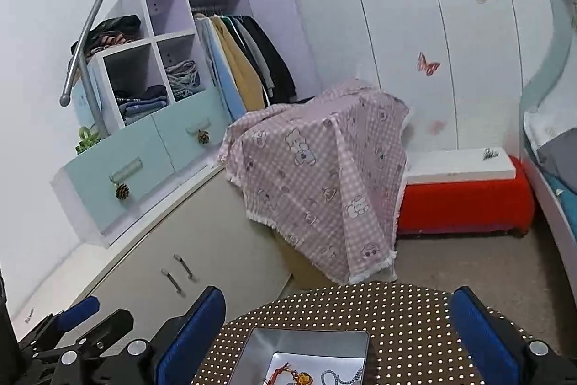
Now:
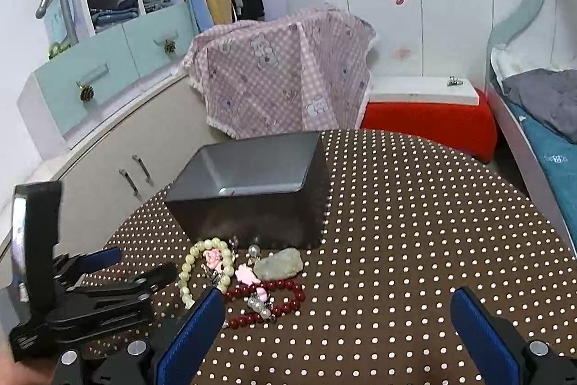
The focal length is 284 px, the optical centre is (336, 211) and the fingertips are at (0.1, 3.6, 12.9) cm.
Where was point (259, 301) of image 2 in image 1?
out of view
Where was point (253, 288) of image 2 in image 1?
out of view
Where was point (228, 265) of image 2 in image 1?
out of view
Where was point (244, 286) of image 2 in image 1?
out of view
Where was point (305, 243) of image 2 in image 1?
out of view
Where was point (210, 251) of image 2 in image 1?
out of view
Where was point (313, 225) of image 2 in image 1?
out of view
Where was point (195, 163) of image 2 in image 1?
[249, 344]
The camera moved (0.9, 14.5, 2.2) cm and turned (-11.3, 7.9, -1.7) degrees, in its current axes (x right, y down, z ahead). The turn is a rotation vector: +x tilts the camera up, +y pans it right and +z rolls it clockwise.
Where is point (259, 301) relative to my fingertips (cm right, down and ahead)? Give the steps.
Same point in image 1: out of view, so can't triangulate
Estimated depth ≈ 20.1 cm
Right of the camera ≈ -5.8 cm
Down from the camera ≈ 6.8 cm
From the fingertips = (right, down, depth) − fingertips = (-5.8, 6.8, 20.1) − (0.1, 3.6, 12.9) = (-5.9, 3.2, 7.2) cm
Between the fingers? no
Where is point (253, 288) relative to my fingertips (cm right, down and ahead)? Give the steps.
Same point in image 1: out of view, so can't triangulate
Estimated depth ≈ 21.8 cm
Right of the camera ≈ -6.7 cm
Down from the camera ≈ 6.3 cm
From the fingertips = (right, down, depth) − fingertips = (-6.7, 6.3, 21.8) − (0.1, 3.6, 12.9) = (-6.8, 2.7, 8.9) cm
Between the fingers? no
